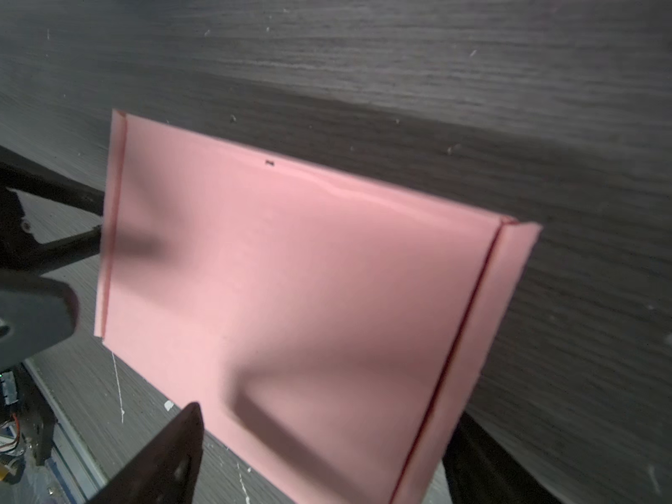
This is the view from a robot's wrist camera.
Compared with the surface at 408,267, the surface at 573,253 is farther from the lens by 2.2 centimeters.
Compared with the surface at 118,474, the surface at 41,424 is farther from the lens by 22.0 centimeters.
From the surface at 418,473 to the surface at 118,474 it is 7.3 centimeters.
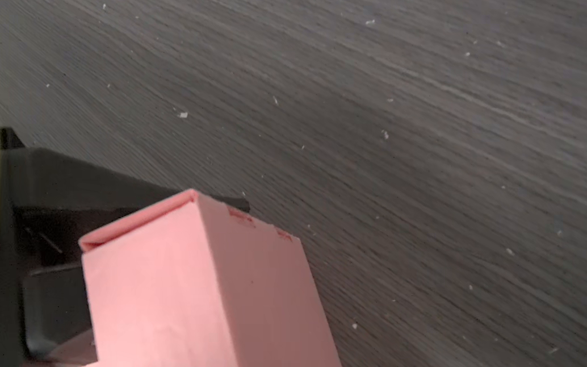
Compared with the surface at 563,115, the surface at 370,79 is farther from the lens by 3.2 centimeters.
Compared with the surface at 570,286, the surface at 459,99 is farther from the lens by 2.8 centimeters.
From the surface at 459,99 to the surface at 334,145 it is 5.6 centimeters.
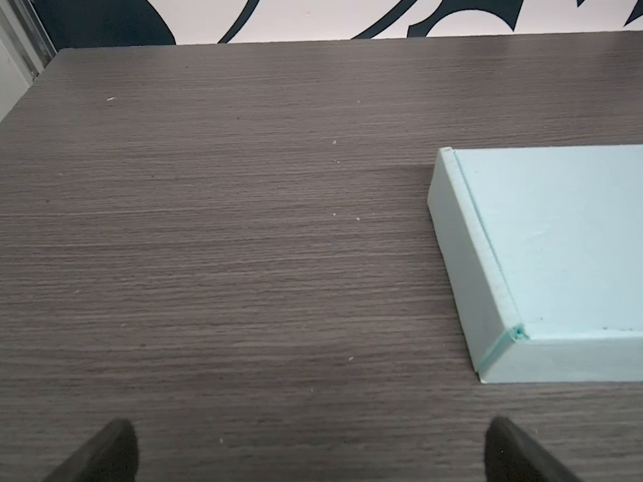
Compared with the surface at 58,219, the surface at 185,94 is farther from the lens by 8.9 centimeters.
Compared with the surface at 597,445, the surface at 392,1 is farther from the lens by 23.6 centimeters.
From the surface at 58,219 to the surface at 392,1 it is 37.2 centimeters.
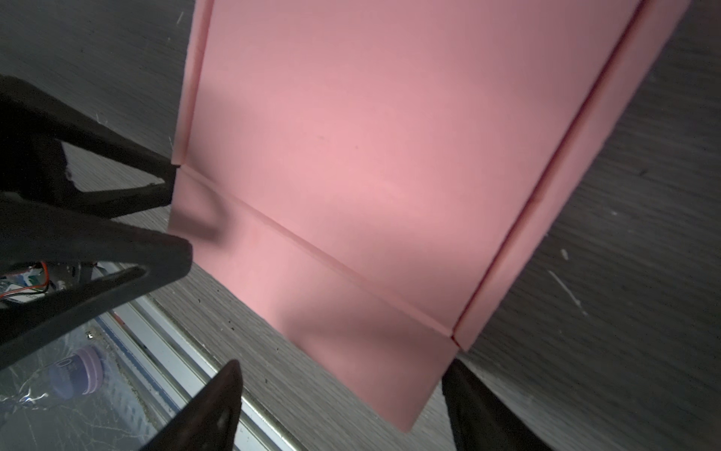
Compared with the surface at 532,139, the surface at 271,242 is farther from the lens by 4.1 centimeters.
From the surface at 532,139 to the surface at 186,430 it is 11.4 centimeters.
